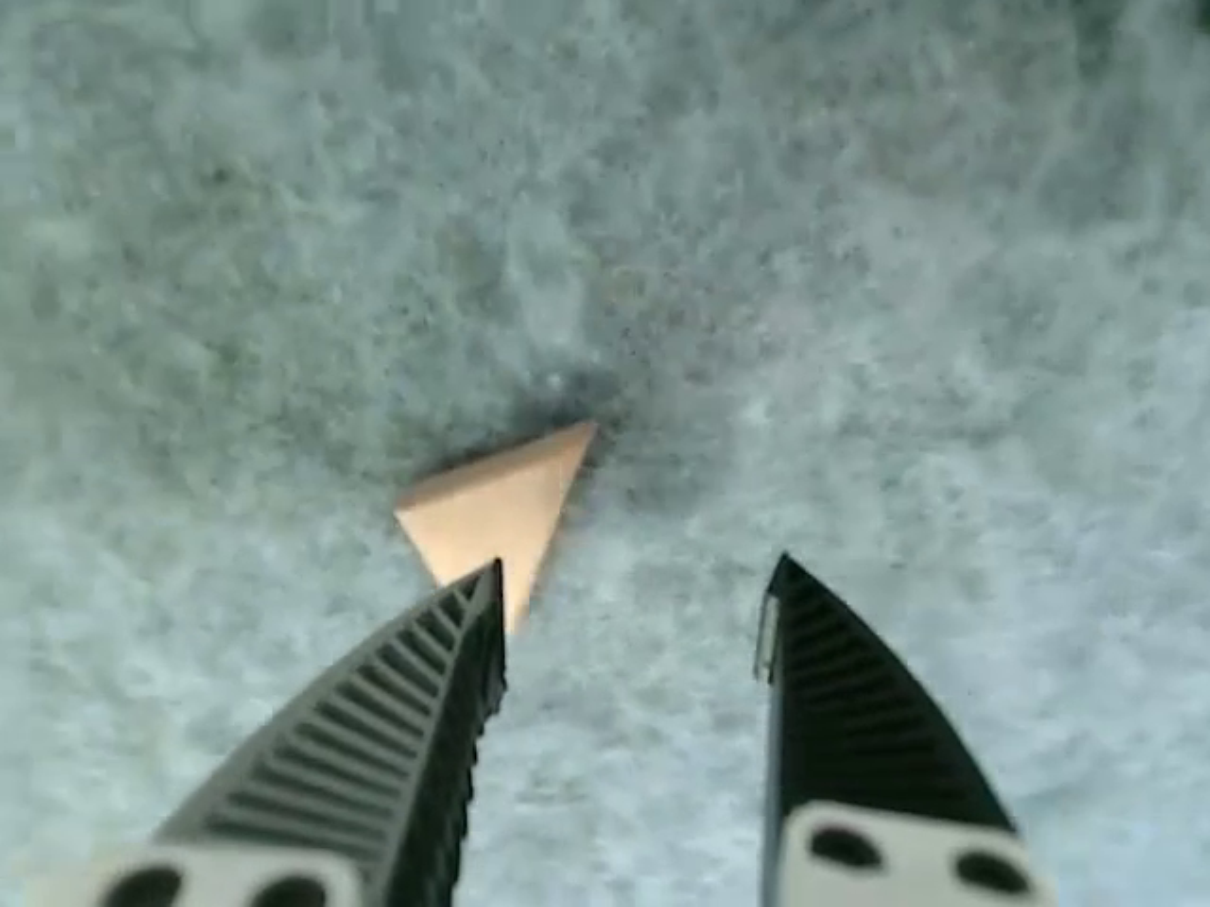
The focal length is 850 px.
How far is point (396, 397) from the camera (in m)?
0.144
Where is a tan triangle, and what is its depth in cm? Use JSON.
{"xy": [496, 507], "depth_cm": 13.9}
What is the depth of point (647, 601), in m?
0.157
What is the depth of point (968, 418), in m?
0.141
